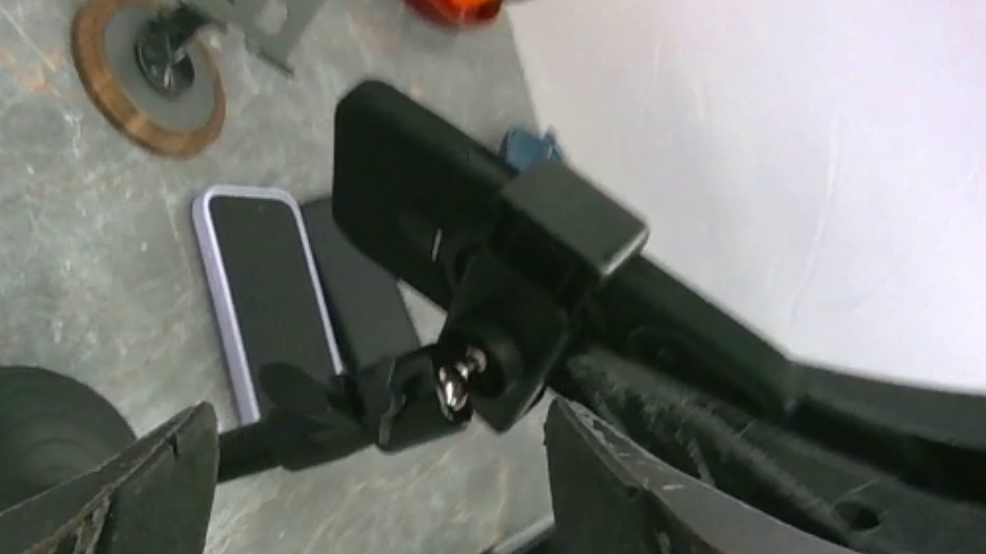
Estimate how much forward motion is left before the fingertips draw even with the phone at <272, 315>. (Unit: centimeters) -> The phone at <272, 315> lies ahead of the gripper tips, along the gripper axis, by 19 centimeters.
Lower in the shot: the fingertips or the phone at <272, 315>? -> The fingertips are lower in the shot.
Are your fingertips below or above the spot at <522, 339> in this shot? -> In the shot, the fingertips are below the spot at <522, 339>.
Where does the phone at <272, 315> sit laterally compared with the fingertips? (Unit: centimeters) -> The arm's lateral step to align the jaws with the phone at <272, 315> is 6 centimeters left.
